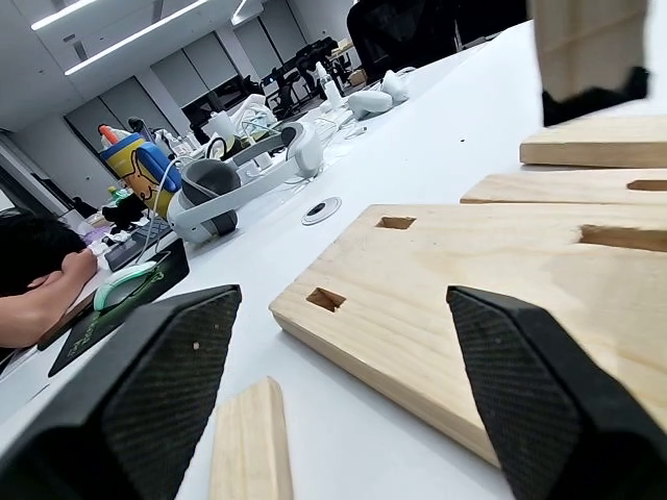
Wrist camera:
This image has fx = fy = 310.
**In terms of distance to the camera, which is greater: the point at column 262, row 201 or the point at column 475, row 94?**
The more distant is the point at column 262, row 201.

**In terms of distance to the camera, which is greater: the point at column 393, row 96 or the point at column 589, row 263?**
The more distant is the point at column 393, row 96.

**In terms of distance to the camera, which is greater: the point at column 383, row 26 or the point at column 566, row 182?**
The more distant is the point at column 383, row 26.

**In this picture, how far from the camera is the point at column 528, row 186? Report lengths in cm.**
20.6 centimetres or so.

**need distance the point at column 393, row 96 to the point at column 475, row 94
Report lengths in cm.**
Close to 24.7 centimetres.

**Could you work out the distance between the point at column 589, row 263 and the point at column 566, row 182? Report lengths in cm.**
I'd say 7.6 centimetres.

